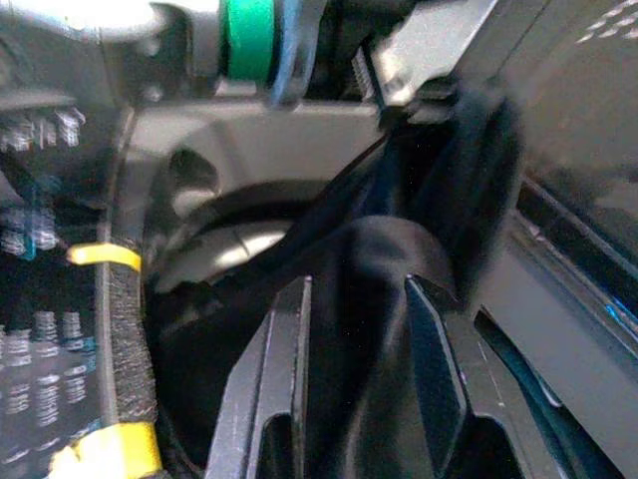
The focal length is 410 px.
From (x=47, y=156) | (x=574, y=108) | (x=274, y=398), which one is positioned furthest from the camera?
(x=574, y=108)

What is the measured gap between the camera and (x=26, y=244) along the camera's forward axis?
183 millimetres

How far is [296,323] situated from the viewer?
0.276 ft

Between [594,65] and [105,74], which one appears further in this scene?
[594,65]

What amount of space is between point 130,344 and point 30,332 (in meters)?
0.035

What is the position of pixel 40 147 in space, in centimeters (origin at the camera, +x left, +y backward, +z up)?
(14.7, -20.9, 4.6)

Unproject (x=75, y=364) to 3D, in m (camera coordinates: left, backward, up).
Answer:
(0.090, -0.146, -0.047)

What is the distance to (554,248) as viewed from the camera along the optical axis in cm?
30.3

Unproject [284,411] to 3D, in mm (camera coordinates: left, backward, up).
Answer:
(6, -66, -29)

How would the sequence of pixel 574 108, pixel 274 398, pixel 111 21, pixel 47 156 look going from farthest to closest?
1. pixel 574 108
2. pixel 47 156
3. pixel 111 21
4. pixel 274 398

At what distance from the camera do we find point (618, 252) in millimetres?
279

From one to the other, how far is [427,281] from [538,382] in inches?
11.41

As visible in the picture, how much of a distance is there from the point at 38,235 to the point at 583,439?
37.8cm

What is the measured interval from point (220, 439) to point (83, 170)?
0.701ft

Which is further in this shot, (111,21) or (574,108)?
(574,108)

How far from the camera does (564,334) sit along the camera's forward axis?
29.6cm

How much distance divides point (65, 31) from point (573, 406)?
37.5 centimetres

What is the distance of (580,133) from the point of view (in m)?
0.302

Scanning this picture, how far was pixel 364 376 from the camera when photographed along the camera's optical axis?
0.375 feet

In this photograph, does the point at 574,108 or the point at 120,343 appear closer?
the point at 120,343

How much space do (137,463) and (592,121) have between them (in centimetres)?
34.5

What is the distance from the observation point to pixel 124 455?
0.423 feet

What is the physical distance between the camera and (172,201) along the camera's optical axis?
0.294 meters
